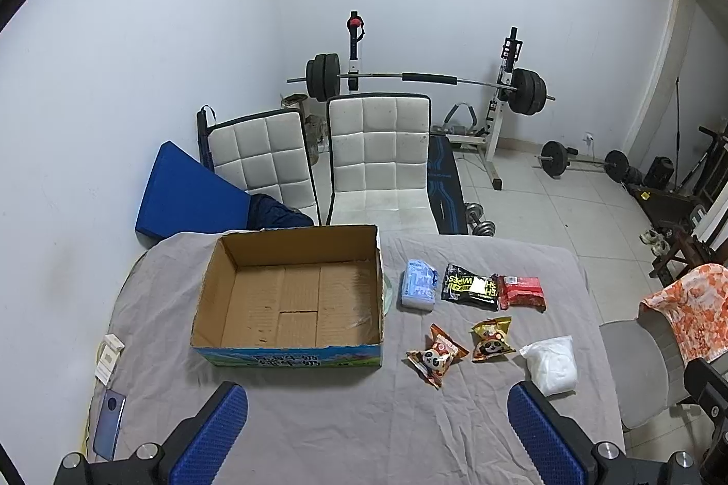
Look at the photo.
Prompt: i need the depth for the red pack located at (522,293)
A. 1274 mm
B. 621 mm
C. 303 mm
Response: B

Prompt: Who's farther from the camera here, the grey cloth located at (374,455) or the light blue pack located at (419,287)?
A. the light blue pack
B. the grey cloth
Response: A

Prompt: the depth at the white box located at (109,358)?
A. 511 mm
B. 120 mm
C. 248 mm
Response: A

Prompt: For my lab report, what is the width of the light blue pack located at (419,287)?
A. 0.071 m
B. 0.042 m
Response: A

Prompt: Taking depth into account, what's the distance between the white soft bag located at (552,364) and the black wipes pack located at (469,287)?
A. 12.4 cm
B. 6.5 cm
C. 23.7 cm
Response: C

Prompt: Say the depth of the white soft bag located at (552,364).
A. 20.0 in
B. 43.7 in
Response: A

